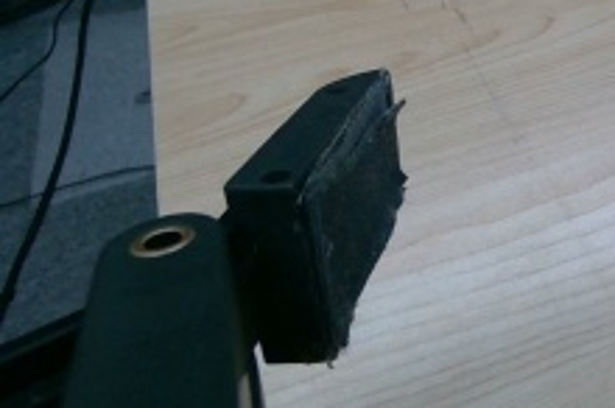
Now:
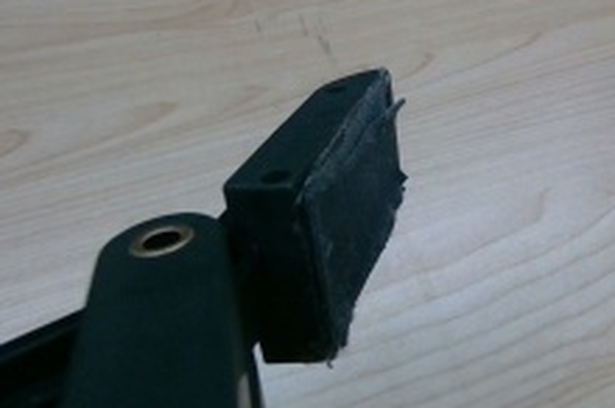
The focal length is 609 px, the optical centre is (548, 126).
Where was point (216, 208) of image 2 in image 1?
hidden
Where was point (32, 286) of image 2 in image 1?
hidden
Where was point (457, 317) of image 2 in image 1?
[595, 231]
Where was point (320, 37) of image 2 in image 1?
[456, 10]
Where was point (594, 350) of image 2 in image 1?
out of view
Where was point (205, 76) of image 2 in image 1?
[368, 46]
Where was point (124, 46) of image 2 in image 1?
[304, 26]
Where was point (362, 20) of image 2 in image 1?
out of view
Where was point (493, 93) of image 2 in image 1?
[610, 48]
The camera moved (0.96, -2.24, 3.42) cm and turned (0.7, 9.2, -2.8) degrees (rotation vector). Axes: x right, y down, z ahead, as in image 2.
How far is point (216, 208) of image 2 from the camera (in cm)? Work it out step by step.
Same point in image 1: hidden, so can't triangulate
Estimated depth: about 23.1 cm
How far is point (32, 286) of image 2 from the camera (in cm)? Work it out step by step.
Same point in image 1: hidden, so can't triangulate
Estimated depth: about 19.8 cm
